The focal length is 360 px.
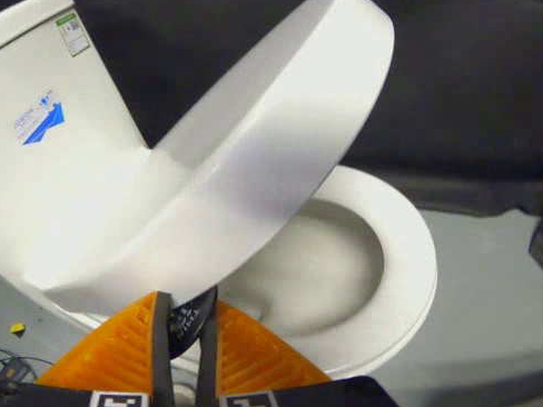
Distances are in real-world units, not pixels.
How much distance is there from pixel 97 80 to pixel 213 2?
299 millimetres

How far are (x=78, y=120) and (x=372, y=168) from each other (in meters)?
0.63

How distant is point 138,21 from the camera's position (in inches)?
24.88

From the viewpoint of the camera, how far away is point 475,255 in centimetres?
58.9

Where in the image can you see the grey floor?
(487,315)

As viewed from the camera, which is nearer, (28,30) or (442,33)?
(28,30)

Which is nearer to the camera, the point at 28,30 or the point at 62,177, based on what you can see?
the point at 28,30

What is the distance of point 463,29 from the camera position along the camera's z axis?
500 millimetres

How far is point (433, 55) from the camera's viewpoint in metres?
0.56

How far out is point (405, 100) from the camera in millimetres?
656

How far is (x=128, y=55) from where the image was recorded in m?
0.71

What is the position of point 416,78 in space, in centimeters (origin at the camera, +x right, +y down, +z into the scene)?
(28.4, -24.9, 60.9)

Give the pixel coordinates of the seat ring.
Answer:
[393, 295]

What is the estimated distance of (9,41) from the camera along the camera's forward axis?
0.29 metres

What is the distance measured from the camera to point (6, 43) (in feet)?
0.95

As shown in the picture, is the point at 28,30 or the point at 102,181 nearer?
the point at 28,30

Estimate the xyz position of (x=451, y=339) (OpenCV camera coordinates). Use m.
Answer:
(0.300, 0.256, 0.497)

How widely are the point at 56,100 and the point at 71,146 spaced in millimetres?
74

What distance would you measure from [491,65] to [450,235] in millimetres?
359

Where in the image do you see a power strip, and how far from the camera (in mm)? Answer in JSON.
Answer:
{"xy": [18, 371], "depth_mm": 624}
